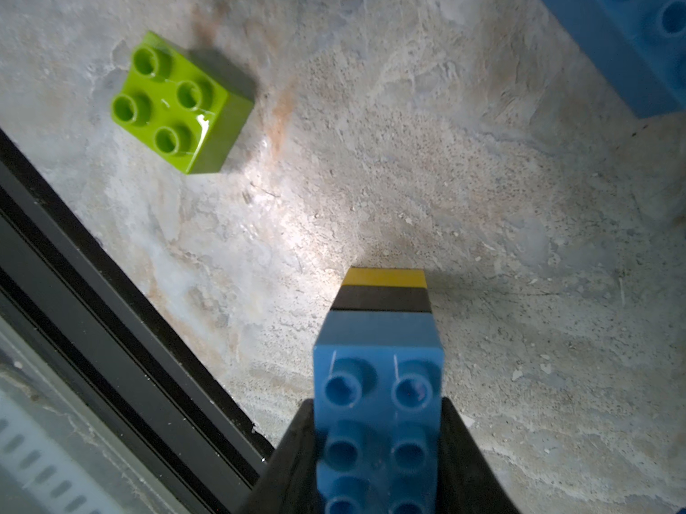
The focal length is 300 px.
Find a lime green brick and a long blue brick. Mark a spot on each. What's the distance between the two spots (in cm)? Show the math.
Lime green brick: pixel (182, 113), depth ~ 9.8 cm
Long blue brick: pixel (377, 351), depth ~ 7.5 cm
Offset across the image ~ 8.9 cm
Depth offset = 9.8 - 7.5 = 2.3 cm
Straight-line distance = sqrt(offset across the image**2 + depth offset**2) = sqrt(8.9**2 + 2.3**2) = 9.2 cm
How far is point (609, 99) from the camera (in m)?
0.104
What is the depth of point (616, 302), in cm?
12.3
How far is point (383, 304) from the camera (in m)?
0.097
